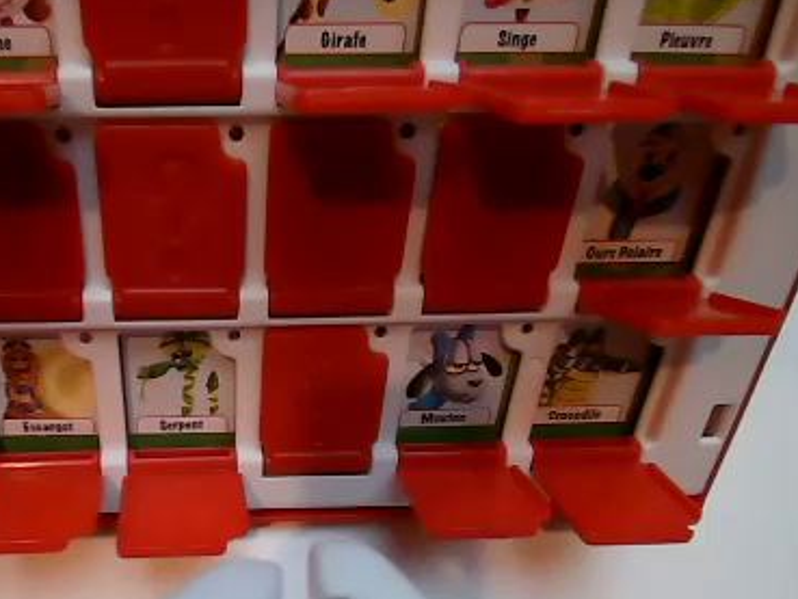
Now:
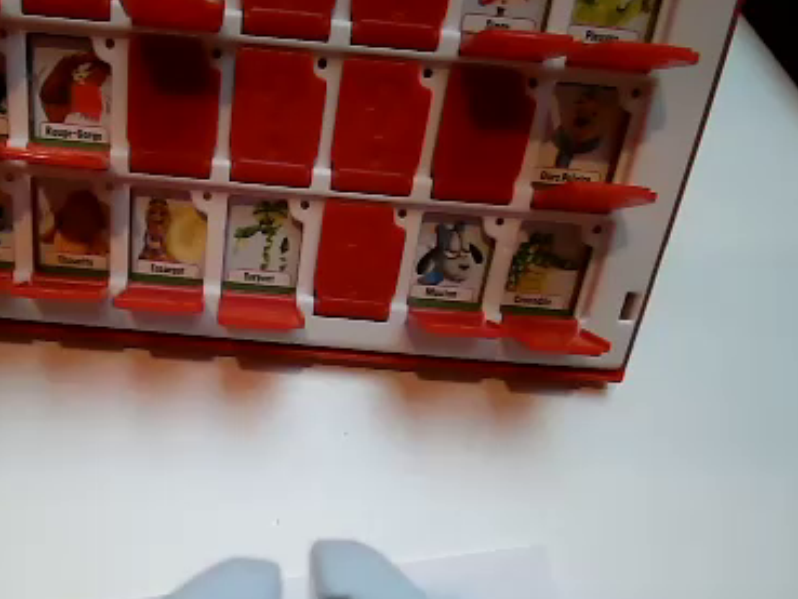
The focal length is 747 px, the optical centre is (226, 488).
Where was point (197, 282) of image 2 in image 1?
[93, 445]
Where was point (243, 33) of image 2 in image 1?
[100, 105]
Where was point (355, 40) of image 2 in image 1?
[284, 95]
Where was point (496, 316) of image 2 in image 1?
[524, 454]
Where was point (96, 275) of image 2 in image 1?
out of view
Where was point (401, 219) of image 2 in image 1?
[379, 340]
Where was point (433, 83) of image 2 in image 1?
[417, 145]
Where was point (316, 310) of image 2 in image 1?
[267, 470]
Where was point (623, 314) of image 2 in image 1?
[709, 431]
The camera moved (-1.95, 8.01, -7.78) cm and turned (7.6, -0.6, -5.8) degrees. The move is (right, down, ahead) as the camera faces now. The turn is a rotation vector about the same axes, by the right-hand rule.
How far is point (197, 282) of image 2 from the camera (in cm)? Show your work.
Match in image 1: (93, 445)
Lens distortion: small
Corrected for the turn = (93, 445) rotated by (-7.6, 0.6, 5.8) degrees = (101, 531)
Parallax in y = 531 - 282 = 249 px
Pixels from centre = 531 - 488 = 43 px
Depth = (focal length * move down - pixels from centre * move ahead) / parallax = (747 * 8.01 - 43 * (-7.78)) / 249 = (5983.47 - (-334.54)) / 249 = 6318.01 / 249 = 25.4 cm
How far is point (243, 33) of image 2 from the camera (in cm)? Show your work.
Match in image 1: (100, 105)
Lens distortion: small
Corrected for the turn = (100, 105) rotated by (-7.6, 0.6, 5.8) degrees = (147, 214)
Parallax in y = 214 - 33 = 181 px
Pixels from centre = 214 - 488 = -274 px
Depth = (focal length * move down - pixels from centre * move ahead) / parallax = (747 * 8.01 - (-274) * (-7.78)) / 181 = (5983.47 - 2131.72) / 181 = 3851.75 / 181 = 21.3 cm
